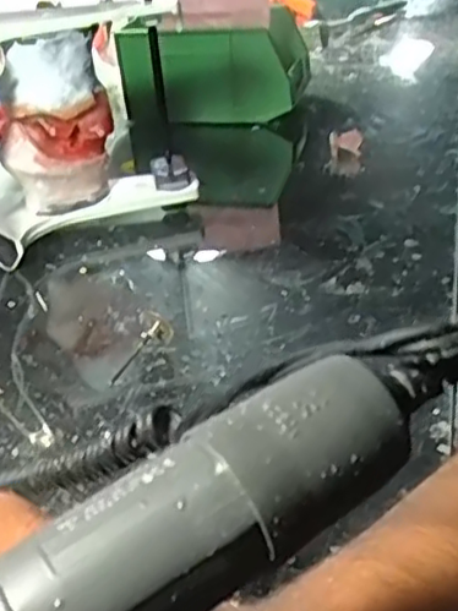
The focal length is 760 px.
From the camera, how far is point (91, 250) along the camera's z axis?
21.08 inches

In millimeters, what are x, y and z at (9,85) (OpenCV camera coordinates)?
(-140, -140, 484)

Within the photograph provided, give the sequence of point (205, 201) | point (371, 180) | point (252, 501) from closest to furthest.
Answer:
point (252, 501) < point (371, 180) < point (205, 201)

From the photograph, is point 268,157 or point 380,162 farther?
point 268,157

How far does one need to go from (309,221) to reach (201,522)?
432 millimetres

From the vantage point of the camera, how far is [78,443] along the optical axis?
361 millimetres

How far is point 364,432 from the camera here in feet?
0.435

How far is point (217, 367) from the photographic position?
1.318 ft

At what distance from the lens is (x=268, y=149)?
739mm

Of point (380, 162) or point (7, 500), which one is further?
point (380, 162)

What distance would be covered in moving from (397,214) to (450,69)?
378 millimetres

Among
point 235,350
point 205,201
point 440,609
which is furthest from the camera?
point 205,201

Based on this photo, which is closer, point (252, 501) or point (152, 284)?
point (252, 501)

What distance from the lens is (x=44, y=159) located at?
1.626 feet

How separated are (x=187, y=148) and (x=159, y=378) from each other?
39.6cm

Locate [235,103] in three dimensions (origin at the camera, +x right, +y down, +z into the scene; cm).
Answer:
(0.6, -19.1, 72.2)

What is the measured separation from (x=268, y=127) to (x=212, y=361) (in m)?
0.387

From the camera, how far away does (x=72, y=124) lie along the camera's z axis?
0.501 m

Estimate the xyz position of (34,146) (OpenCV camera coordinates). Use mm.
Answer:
(-126, -103, 493)

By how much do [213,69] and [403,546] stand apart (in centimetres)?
58.7

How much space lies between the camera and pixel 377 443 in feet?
0.437

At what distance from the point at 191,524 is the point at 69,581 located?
21 millimetres

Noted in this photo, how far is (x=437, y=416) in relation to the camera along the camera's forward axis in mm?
356
